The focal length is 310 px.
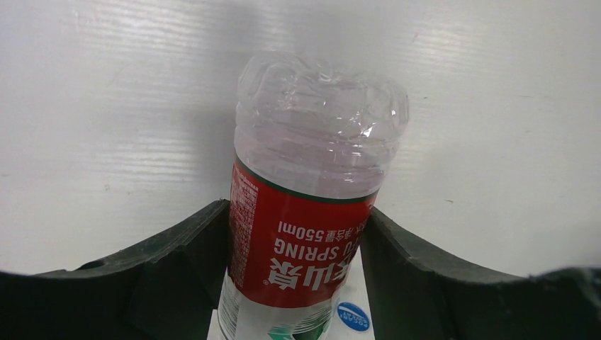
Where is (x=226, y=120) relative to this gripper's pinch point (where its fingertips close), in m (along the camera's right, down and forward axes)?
(-0.040, -0.047, 0.025)

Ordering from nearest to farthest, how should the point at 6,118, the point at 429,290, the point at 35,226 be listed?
the point at 429,290 → the point at 6,118 → the point at 35,226

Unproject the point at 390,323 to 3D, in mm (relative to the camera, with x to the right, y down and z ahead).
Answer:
(25, 44, 89)

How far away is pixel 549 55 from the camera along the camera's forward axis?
0.661ft

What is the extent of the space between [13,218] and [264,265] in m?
0.159

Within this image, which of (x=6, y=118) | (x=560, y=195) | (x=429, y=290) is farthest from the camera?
(x=560, y=195)

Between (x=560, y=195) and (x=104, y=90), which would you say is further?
(x=560, y=195)

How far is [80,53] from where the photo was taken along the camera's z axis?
0.147 m

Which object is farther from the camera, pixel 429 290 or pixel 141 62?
pixel 141 62

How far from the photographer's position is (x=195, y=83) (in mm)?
164

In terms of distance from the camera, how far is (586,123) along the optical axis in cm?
23.1

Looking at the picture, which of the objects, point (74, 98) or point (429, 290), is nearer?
point (429, 290)

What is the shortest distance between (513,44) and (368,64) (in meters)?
0.098

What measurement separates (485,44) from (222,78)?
0.162 m

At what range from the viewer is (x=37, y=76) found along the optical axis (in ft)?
0.483

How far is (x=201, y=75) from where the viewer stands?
0.163 meters

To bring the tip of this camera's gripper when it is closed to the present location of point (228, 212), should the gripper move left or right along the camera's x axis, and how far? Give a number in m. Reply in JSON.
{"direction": "left", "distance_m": 0.029}

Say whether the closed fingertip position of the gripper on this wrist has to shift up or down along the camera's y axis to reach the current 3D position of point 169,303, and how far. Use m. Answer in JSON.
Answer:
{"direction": "down", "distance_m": 0.017}

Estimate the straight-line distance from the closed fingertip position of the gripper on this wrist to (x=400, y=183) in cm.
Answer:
9.9

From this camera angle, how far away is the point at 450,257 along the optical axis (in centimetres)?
8.2

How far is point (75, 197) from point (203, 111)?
0.292ft

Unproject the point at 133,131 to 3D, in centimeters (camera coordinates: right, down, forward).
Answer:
(-9.3, -2.3, 16.6)

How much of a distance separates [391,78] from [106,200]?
0.601 feet

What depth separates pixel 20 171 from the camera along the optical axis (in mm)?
162

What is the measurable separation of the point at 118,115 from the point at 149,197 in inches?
1.98

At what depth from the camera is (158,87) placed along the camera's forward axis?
161mm

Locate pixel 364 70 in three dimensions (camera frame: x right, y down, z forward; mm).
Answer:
(35, -60, 180)
